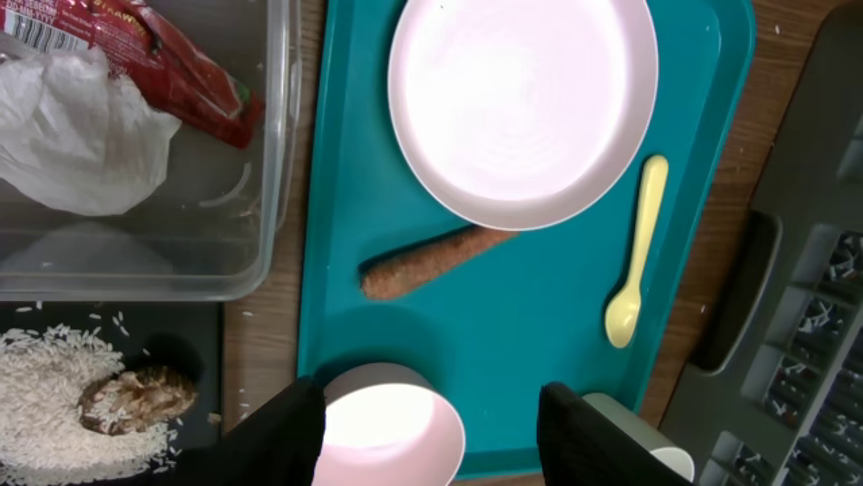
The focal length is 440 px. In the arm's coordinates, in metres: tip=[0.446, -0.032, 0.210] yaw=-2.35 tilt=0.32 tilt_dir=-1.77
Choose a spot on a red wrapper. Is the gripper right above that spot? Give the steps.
Red wrapper: at (177, 56)
Where the gripper would land: (347, 206)
Gap right in the picture ~ -0.084 m
Gap up in the picture ~ 0.087 m
Picture right, in the arm's axes = (cos(yaw), sin(yaw)) = (cos(-2.35), sin(-2.35)) = (-0.703, -0.711)
Picture up, in the arm's axes = (-sin(yaw), cos(yaw)) = (0.711, -0.703)
Move = gap right * picture right + gap up * picture up = -0.084 * (-0.703, -0.711) + 0.087 * (0.711, -0.703) = (0.121, -0.001) m
Goal = tip + move = (0.446, -0.032) + (0.121, -0.001) = (0.567, -0.033) m
Length of the move = sqrt(0.121**2 + (-0.001)**2) = 0.121 m
Lined up (within 0.02 m)? 0.121 >= 0.02, so no
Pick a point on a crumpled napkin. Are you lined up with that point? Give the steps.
Crumpled napkin: at (74, 128)
Where the gripper would land: (347, 206)
Gap right in the picture ~ -0.128 m
Gap up in the picture ~ 0.052 m
Picture right, in the arm's axes = (cos(yaw), sin(yaw)) = (cos(-2.35), sin(-2.35)) = (-0.703, -0.711)
Picture up, in the arm's axes = (-sin(yaw), cos(yaw)) = (0.711, -0.703)
Move = gap right * picture right + gap up * picture up = -0.128 * (-0.703, -0.711) + 0.052 * (0.711, -0.703) = (0.127, 0.054) m
Goal = tip + move = (0.446, -0.032) + (0.127, 0.054) = (0.573, 0.022) m
Length of the move = sqrt(0.127**2 + 0.054**2) = 0.138 m
Lined up (within 0.02 m)? 0.138 >= 0.02, so no
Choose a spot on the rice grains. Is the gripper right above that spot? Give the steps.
Rice grains: at (41, 393)
Where the gripper would land: (347, 206)
Gap right in the picture ~ -0.193 m
Gap up in the picture ~ -0.109 m
Picture right, in the arm's axes = (cos(yaw), sin(yaw)) = (cos(-2.35), sin(-2.35)) = (-0.703, -0.711)
Picture up, in the arm's axes = (-sin(yaw), cos(yaw)) = (0.711, -0.703)
Move = gap right * picture right + gap up * picture up = -0.193 * (-0.703, -0.711) + (-0.109) * (0.711, -0.703) = (0.058, 0.214) m
Goal = tip + move = (0.446, -0.032) + (0.058, 0.214) = (0.504, 0.182) m
Length of the move = sqrt(0.058**2 + 0.214**2) = 0.222 m
Lined up (within 0.02 m)? 0.222 >= 0.02, so no
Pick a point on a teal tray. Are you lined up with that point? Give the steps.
Teal tray: at (540, 311)
Where the gripper would land: (347, 206)
Gap right in the picture ~ 0.151 m
Gap up in the picture ~ -0.091 m
Picture right, in the arm's axes = (cos(yaw), sin(yaw)) = (cos(-2.35), sin(-2.35)) = (-0.703, -0.711)
Picture up, in the arm's axes = (-sin(yaw), cos(yaw)) = (0.711, -0.703)
Move = gap right * picture right + gap up * picture up = 0.151 * (-0.703, -0.711) + (-0.091) * (0.711, -0.703) = (-0.171, -0.043) m
Goal = tip + move = (0.446, -0.032) + (-0.171, -0.043) = (0.275, -0.075) m
Length of the move = sqrt((-0.171)**2 + (-0.043)**2) = 0.176 m
Lined up (within 0.02 m)? 0.176 >= 0.02, so no
